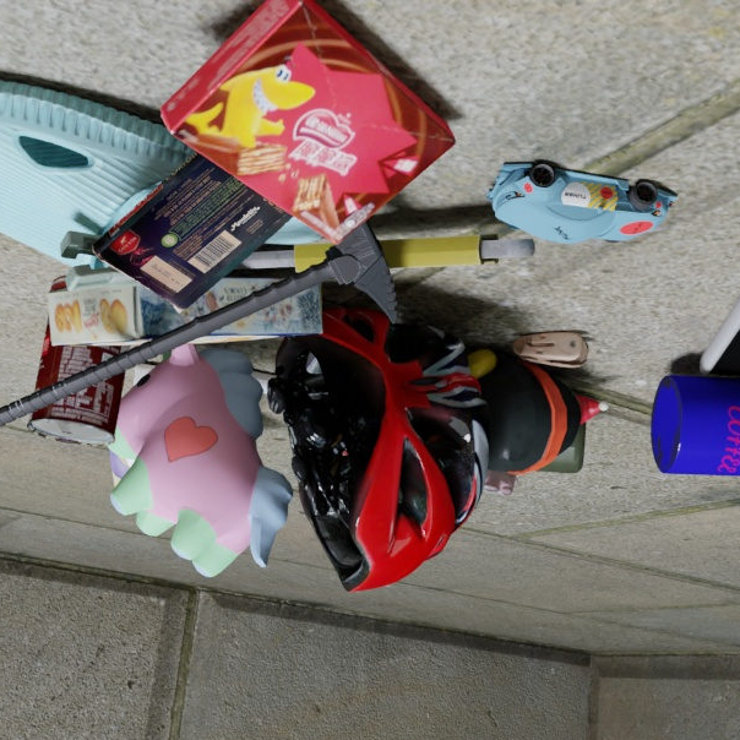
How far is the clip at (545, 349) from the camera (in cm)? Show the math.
Edge pixels: (512, 348), (588, 348)
Real size ≈ 6.1 cm
Apparent size = 588 - 512 = 76 px
Focal length ≈ 1120 px
Depth = focal length * real size / apparent size = 1120 * 6.1 / 76 = 89.9 cm
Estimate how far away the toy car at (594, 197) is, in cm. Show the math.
Edge pixels: (489, 189), (662, 221)
Real size ≈ 10.4 cm
Apparent size = sqrt((662 - 489)^2 + (221 - 189)^2) = 176 px
Depth = focal length * real size / apparent size = 1120 * 10.4 / 176 = 66.2 cm
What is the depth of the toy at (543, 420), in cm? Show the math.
Edge pixels: (476, 411), (601, 411)
Real size ≈ 10.8 cm
Apparent size = 601 - 476 = 125 px
Depth = focal length * real size / apparent size = 1120 * 10.8 / 125 = 96.8 cm
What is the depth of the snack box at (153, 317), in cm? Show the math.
Edge pixels: (47, 314), (321, 310)
Real size ≈ 19.3 cm
Apparent size = sqrt((321 - 47)^2 + (314 - 310)^2) = 274 px
Depth = focal length * real size / apparent size = 1120 * 19.3 / 274 = 78.9 cm
